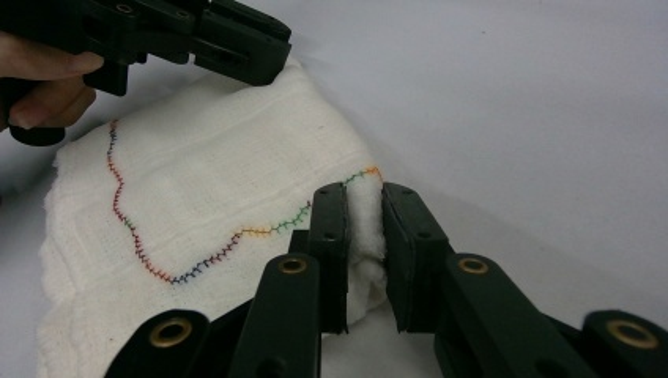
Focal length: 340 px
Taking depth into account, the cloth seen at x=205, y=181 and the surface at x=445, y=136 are 3.7 inches apart.
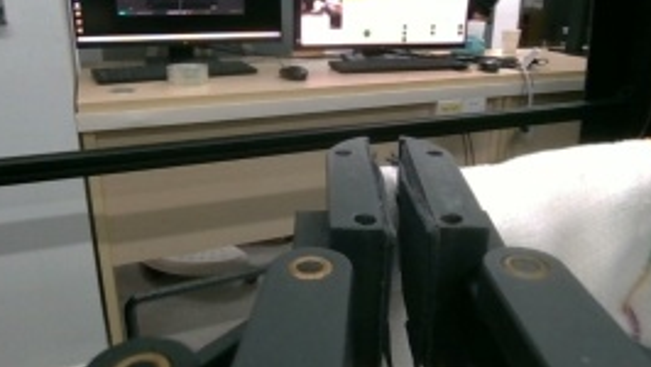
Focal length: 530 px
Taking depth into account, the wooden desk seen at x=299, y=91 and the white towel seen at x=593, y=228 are 48.1 inches apart.
